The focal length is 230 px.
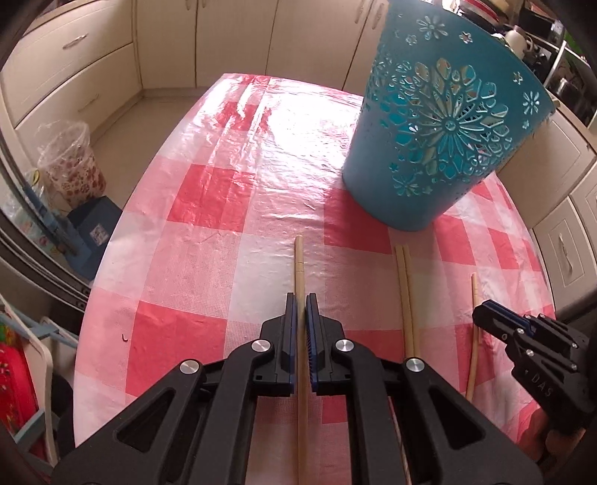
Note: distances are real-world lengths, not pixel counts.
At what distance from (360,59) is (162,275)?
3.576 feet

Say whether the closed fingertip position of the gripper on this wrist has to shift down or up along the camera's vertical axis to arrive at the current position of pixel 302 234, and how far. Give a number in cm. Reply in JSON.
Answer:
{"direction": "up", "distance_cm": 4.0}

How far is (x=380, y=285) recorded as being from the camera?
14.7cm

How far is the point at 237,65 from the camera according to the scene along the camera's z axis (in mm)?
817

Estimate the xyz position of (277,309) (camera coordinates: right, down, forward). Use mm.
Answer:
(-11, 38, 126)

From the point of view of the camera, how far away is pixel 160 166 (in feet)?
0.50

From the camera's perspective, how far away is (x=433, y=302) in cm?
14.8

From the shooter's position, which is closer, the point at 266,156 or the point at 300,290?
the point at 300,290

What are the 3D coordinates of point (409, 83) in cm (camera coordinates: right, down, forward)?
(6.1, -8.5, 9.1)

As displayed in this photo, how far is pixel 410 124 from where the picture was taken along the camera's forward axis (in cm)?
10.7

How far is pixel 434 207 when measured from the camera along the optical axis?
0.479ft

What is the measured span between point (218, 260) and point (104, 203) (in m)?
0.77

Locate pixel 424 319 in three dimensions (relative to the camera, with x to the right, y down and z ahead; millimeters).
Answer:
(91, 55, 140)

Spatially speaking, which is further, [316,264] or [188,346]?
[316,264]

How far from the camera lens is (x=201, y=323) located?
4.40 inches

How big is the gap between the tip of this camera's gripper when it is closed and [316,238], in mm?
46

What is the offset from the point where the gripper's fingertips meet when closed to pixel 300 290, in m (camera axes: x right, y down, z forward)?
(0.002, -0.006, 0.004)

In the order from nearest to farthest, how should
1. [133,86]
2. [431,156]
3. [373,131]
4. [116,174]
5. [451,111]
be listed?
[451,111] < [431,156] < [373,131] < [116,174] < [133,86]

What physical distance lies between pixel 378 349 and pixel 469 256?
14.4cm

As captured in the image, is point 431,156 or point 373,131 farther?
point 373,131

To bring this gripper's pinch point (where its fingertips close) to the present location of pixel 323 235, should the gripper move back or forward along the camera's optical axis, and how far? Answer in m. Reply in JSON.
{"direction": "forward", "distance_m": 0.028}

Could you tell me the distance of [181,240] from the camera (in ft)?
0.43

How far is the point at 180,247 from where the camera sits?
13.0cm

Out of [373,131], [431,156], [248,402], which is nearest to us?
[248,402]

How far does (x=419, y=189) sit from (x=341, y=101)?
0.21m

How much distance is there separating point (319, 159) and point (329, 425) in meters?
0.20

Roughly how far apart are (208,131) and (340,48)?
938 millimetres
